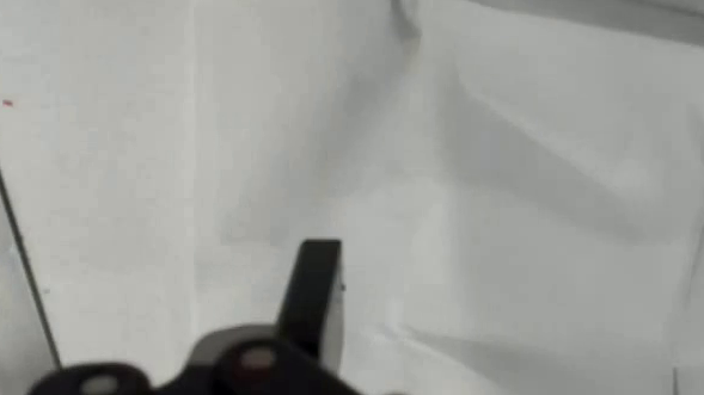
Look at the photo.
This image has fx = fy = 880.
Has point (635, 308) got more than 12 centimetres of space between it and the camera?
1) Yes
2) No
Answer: 1)
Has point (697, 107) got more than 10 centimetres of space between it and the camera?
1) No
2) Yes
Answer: 2)
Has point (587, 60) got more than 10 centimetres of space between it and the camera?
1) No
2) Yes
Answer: 2)
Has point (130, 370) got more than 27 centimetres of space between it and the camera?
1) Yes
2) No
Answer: 2)
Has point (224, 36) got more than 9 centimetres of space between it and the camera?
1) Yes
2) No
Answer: 1)
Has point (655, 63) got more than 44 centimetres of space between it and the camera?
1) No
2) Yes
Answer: 1)
